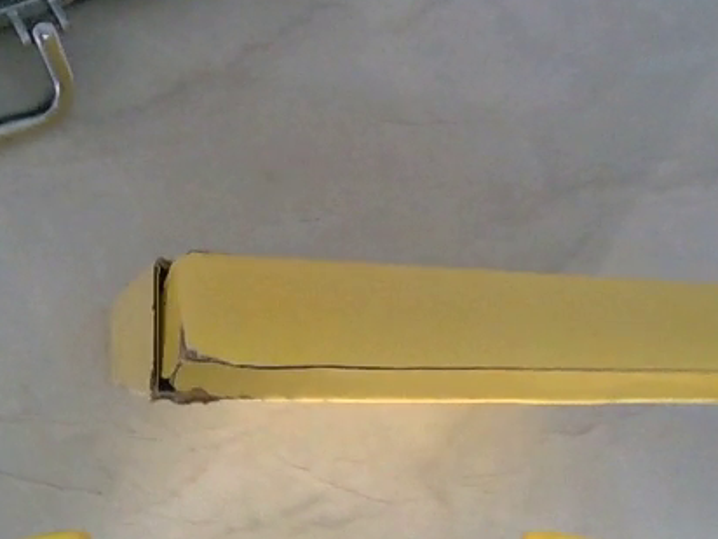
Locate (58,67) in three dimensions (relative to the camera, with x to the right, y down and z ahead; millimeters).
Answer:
(-111, -75, 248)

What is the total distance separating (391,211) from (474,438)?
11.3cm

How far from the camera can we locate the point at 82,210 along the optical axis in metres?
0.26

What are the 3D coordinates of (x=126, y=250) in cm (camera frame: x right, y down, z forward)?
(-9.3, -0.8, 26.9)

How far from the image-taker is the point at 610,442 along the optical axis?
1.161ft

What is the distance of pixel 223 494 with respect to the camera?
270 mm

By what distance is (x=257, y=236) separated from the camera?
29.2 cm

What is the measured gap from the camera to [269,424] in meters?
0.28

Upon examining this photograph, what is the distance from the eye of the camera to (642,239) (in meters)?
0.38

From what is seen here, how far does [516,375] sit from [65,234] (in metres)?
0.18

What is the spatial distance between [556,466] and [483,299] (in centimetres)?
20.3

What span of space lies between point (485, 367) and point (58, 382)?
0.561 feet

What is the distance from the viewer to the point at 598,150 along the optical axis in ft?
1.24

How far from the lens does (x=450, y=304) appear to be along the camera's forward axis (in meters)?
0.16

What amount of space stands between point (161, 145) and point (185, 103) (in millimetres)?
22

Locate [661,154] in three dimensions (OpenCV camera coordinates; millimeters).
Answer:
(167, -63, 397)

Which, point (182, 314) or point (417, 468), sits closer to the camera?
point (182, 314)

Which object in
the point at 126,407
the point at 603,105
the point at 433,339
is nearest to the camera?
the point at 433,339

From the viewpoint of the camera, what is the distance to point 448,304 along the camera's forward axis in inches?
6.43

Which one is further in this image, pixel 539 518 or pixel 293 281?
pixel 539 518

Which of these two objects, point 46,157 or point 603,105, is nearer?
point 46,157

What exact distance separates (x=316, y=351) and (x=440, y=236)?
7.73 inches

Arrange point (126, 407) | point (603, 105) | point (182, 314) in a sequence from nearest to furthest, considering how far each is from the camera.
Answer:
1. point (182, 314)
2. point (126, 407)
3. point (603, 105)
